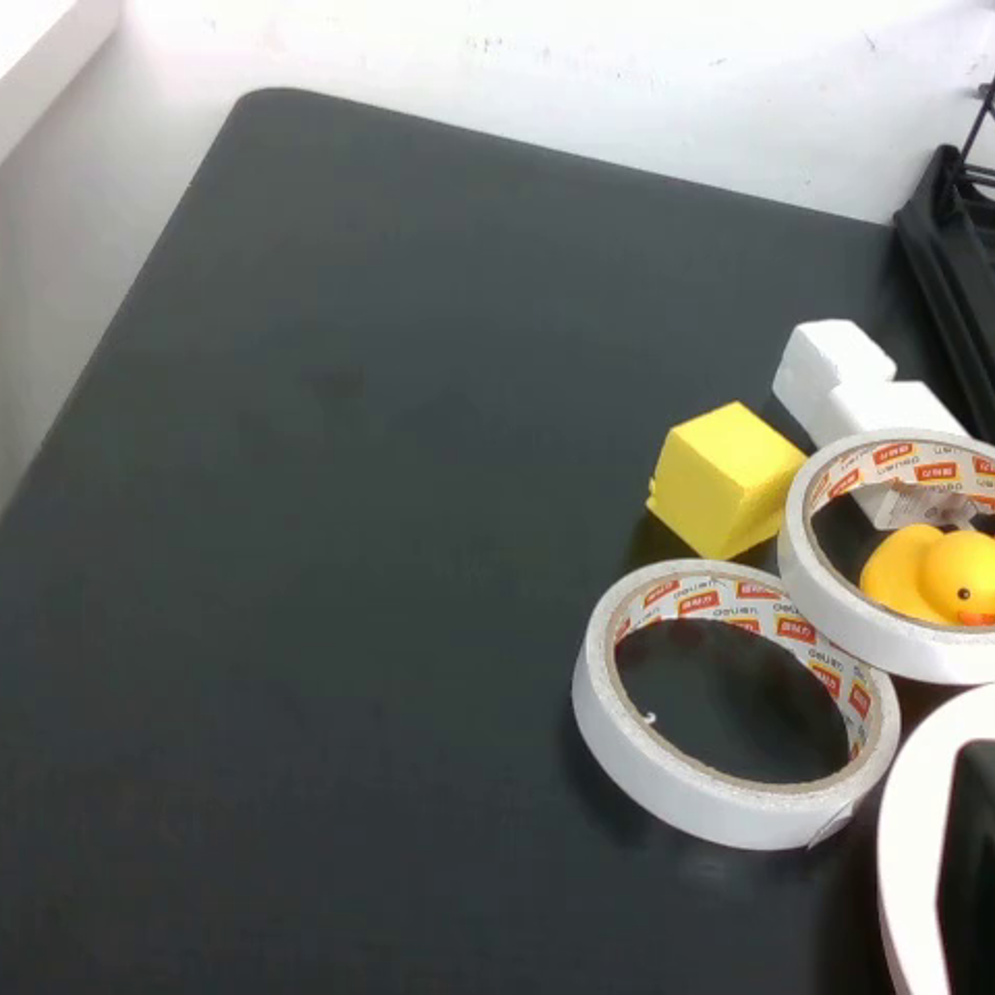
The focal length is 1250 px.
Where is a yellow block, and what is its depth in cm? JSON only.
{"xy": [724, 471], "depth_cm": 40.7}
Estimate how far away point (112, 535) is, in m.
0.379
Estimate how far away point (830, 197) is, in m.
0.688
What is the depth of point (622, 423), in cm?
48.2
